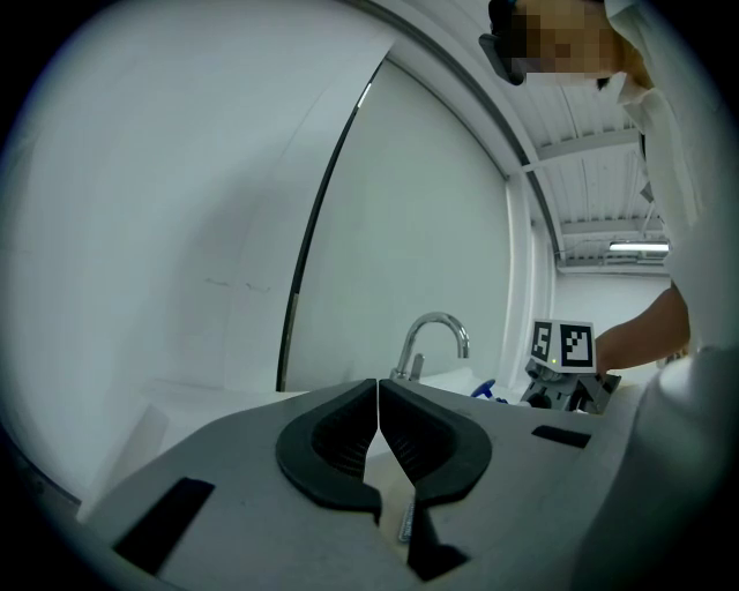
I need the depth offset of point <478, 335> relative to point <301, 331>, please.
50.4 centimeters

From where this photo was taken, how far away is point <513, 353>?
112.4 centimeters

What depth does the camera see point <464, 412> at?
6.2 centimeters

